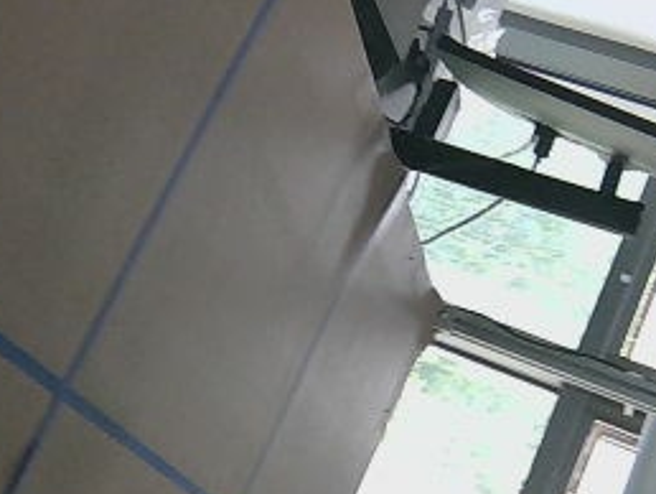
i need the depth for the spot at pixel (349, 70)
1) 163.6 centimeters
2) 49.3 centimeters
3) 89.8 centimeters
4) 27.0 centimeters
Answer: 3)
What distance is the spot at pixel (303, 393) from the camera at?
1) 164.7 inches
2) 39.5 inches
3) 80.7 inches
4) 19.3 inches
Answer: 2)
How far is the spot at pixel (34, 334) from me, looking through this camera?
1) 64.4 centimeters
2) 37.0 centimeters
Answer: 1)
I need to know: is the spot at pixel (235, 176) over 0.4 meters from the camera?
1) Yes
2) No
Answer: 1)
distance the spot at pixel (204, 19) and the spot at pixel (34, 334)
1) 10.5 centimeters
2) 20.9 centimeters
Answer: 2)
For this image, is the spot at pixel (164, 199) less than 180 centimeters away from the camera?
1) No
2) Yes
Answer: 2)
